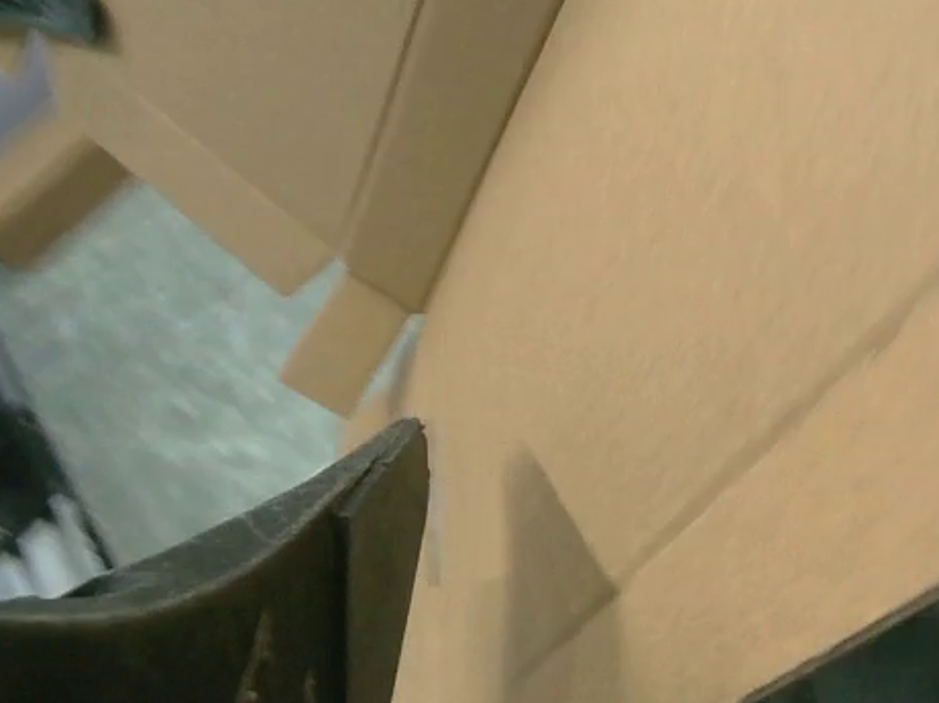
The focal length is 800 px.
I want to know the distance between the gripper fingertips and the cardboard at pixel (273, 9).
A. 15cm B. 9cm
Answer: A
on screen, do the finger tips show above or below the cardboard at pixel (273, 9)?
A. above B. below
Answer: B
